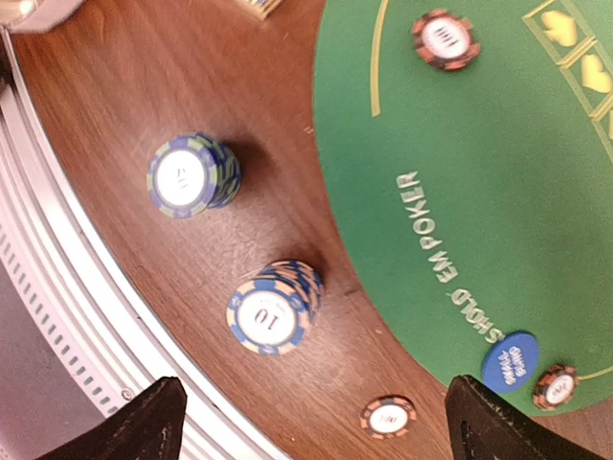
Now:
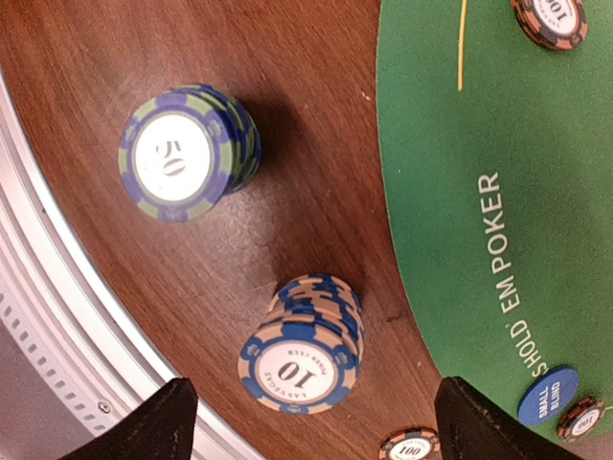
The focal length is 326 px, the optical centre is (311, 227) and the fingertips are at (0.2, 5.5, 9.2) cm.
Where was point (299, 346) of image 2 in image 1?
[266, 295]
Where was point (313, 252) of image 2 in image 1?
[282, 244]
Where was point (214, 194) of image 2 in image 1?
[206, 198]
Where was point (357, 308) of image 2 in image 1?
[316, 280]
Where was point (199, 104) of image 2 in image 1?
[196, 144]
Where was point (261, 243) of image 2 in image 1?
[245, 241]
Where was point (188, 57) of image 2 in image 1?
[187, 114]
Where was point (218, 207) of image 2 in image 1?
[214, 215]
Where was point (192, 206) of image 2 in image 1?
[194, 206]
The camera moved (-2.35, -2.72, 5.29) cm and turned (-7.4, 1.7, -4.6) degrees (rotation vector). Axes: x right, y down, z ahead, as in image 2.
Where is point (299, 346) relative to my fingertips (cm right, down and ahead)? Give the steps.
In image 1: (266, 295)
Lens distortion: small
With the camera's turn undone = (266, 295) rotated by (7.4, -1.7, 4.6) degrees = (253, 248)
Parallax in y = 248 − 346 = -98 px
Pixels from centre = 248 − 227 = 21 px
Depth = (focal length × move down − pixels from centre × move ahead) / parallax = (326 × (-2.72) − 21 × 5.29) / (-98) = (-886.72 − 111.09) / (-98) = -997.81 / (-98) = 10.2 cm
Right of the camera ≈ -0.4 cm
Down from the camera ≈ 3.9 cm
Offset = (right, down, depth) − fingertips = (-0.4, 3.9, 10.2) − (0.2, 5.5, 9.2) = (-0.6, -1.6, 1.0) cm
Is that point where the fingertips would close? no
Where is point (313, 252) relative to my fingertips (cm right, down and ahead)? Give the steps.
In image 1: (282, 244)
Lens distortion: small
With the camera's turn undone = (282, 244) rotated by (7.4, -1.7, 4.6) degrees = (273, 199)
Parallax in y = 199 − 252 = -53 px
Pixels from centre = 199 − 227 = -28 px
Depth = (focal length × move down − pixels from centre × move ahead) / parallax = (326 × (-2.72) − (-28) × 5.29) / (-53) = (-886.72 − (-148.12)) / (-53) = -738.6 / (-53) = 13.9 cm
Right of the camera = (x − centre x) × depth / focal length = (313 − 311) × 13.9 / 326 = 0.1 cm
Down from the camera = (y − centre y) × depth / focal length = (252 − 227) × 13.9 / 326 = 1.1 cm
Offset = (right, down, depth) − fingertips = (0.1, 1.1, 13.9) − (0.2, 5.5, 9.2) = (-0.1, -4.4, 4.7) cm
Is that point where the fingertips would close? no
